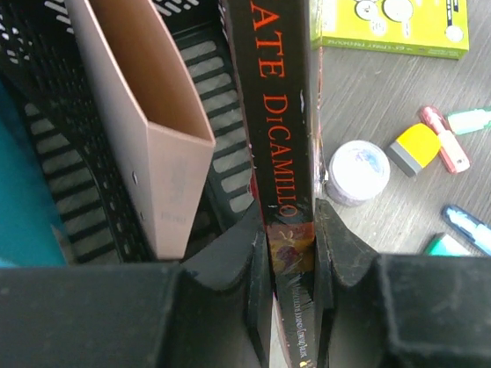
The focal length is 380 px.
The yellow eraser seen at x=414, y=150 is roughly 5.5 cm across.
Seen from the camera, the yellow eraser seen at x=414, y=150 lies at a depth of 41.9 cm.
